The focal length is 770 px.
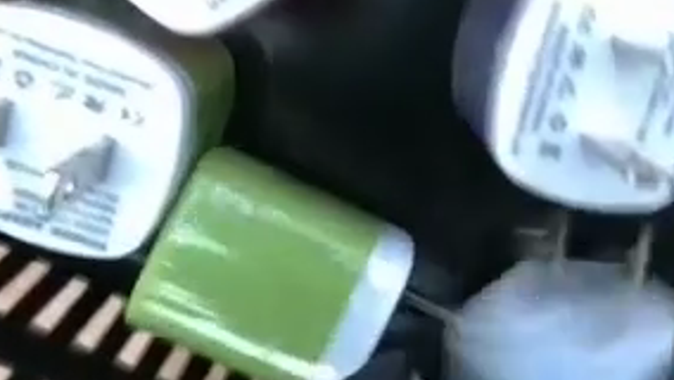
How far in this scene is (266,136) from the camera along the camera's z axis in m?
0.135

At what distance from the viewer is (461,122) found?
5.11 inches

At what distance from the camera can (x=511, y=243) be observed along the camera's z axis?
13.4cm

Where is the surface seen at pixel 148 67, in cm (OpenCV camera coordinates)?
(-2.1, -1.4, 9.6)

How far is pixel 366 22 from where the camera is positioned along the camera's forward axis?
0.128 meters

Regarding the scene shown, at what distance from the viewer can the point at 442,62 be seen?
127 millimetres

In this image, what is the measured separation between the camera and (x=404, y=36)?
127 mm

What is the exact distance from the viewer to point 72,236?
4.06 inches

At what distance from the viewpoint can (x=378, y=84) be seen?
0.130 m

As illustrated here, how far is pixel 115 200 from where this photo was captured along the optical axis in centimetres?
10.1
